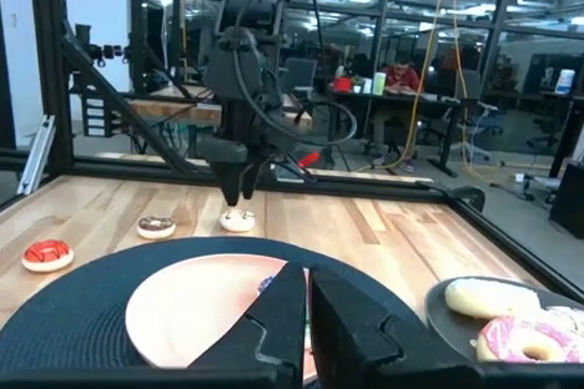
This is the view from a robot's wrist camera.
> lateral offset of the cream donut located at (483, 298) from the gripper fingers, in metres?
It's 0.188 metres right.
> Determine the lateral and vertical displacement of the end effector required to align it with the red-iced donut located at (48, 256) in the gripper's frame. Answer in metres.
Shift 0.257 metres left and 0.136 metres down.
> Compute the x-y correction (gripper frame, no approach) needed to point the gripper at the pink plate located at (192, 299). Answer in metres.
It's 0.093 metres left and 0.160 metres down.
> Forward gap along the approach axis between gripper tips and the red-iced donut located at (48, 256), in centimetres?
Estimated 29.6 centimetres.
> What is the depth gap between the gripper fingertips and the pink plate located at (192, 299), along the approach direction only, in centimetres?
24.9 centimetres more.
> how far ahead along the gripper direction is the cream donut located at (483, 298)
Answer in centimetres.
Something like 24.1 centimetres.
